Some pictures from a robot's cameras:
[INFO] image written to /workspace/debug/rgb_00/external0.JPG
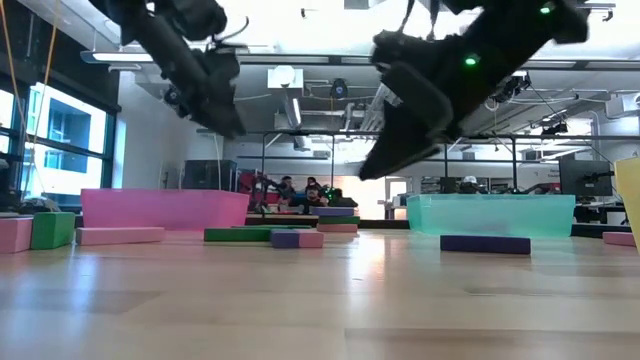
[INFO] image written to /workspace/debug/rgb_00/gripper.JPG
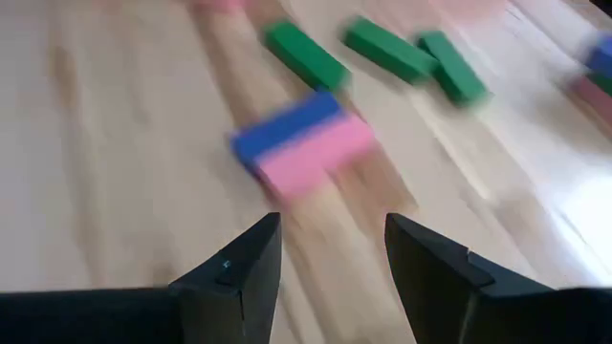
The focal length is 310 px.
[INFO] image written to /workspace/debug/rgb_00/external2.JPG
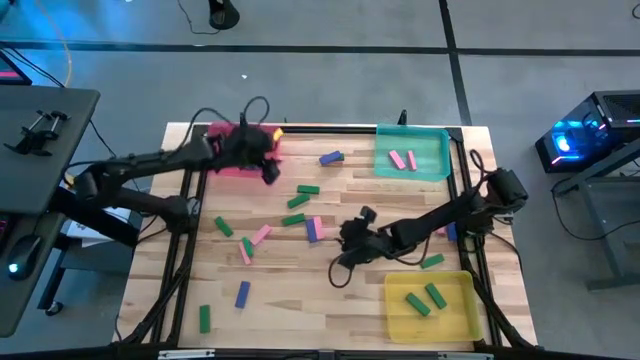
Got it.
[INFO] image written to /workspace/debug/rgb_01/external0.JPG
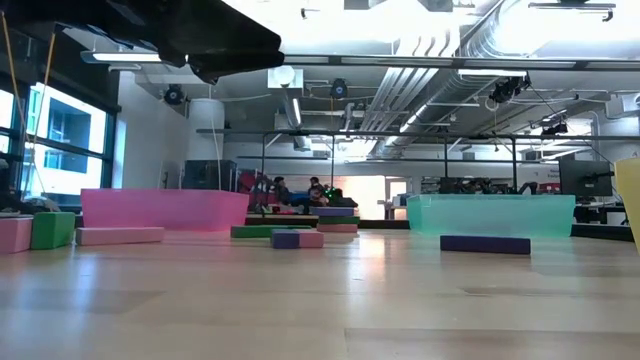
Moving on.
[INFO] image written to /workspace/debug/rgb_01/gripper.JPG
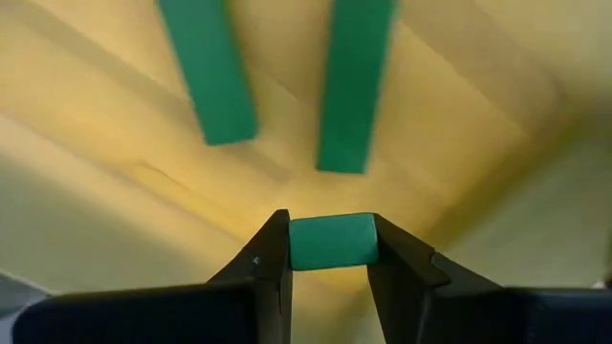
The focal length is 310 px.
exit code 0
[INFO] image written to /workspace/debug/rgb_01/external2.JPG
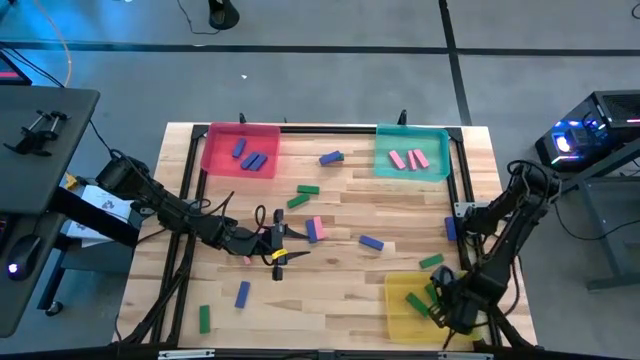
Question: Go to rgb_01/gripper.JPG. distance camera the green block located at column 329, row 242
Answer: 3.4 inches

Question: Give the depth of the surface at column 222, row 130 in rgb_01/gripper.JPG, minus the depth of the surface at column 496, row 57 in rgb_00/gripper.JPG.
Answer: -5.1 inches

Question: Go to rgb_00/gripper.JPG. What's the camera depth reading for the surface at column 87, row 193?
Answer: 6.9 inches

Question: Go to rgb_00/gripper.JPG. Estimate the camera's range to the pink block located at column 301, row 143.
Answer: 7.5 inches

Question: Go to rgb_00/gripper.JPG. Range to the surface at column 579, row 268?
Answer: 7.4 inches

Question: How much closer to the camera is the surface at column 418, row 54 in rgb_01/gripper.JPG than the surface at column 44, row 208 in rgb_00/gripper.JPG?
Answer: 1.2 inches

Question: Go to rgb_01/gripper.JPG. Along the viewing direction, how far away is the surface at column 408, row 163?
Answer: 6.4 inches

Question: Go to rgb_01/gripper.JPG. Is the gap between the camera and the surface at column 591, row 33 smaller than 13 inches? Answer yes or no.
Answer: Yes

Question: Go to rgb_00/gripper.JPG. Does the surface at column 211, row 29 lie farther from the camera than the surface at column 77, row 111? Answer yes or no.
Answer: Yes

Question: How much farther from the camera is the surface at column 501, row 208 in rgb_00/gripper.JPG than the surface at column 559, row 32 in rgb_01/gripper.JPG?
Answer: 2.9 inches

